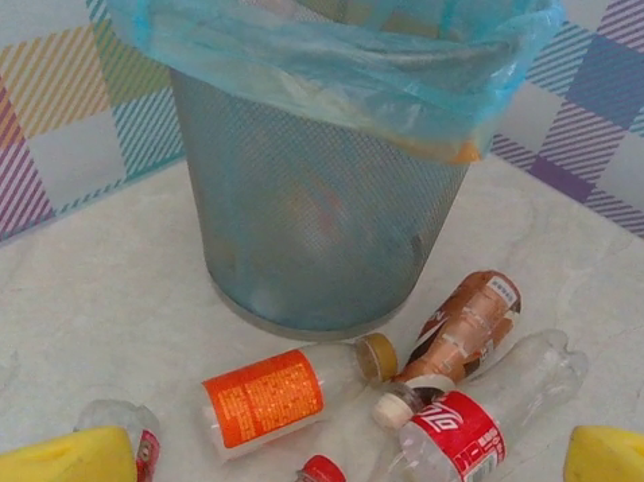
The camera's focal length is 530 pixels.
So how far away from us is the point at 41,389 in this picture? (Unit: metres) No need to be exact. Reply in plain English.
The camera sees the point at 41,389 at a depth of 0.42 metres.
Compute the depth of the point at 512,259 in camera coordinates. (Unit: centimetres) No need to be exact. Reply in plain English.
The depth of the point at 512,259 is 56 centimetres.
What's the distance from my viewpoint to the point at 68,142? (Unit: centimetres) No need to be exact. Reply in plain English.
The point at 68,142 appears at a camera distance of 54 centimetres.
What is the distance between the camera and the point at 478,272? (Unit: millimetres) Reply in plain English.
Relative to the camera, the point at 478,272 sits at a depth of 460 millimetres.
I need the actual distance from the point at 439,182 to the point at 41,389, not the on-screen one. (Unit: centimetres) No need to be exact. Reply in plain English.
The estimated distance from the point at 41,389 to the point at 439,182 is 34 centimetres.
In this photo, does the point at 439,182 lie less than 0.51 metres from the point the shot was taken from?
yes
